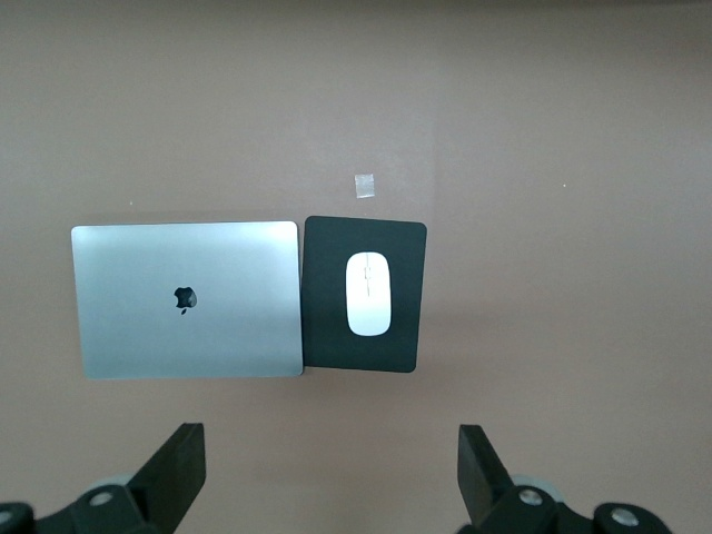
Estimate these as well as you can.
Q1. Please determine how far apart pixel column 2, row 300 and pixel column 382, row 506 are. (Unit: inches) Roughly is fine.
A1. approx. 24in

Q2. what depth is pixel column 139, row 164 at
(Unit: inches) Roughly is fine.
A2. approx. 22in

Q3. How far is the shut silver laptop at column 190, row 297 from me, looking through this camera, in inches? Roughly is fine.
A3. approx. 23in

